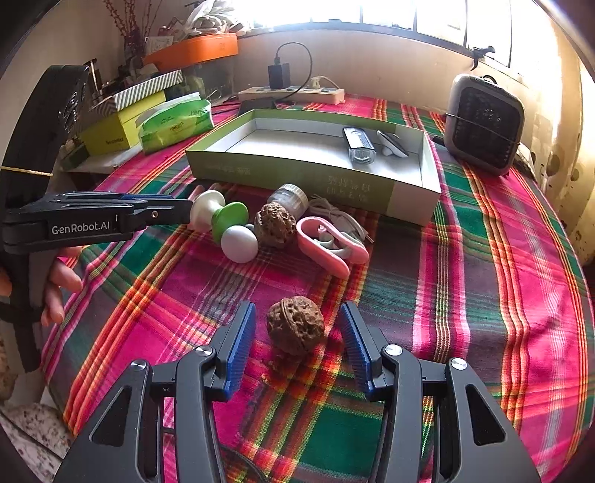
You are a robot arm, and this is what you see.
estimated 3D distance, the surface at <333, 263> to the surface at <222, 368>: 8.6 cm.
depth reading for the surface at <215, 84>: 50.8 cm.
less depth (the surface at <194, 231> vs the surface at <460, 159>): The surface at <194, 231>.
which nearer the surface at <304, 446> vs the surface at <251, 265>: The surface at <304, 446>.
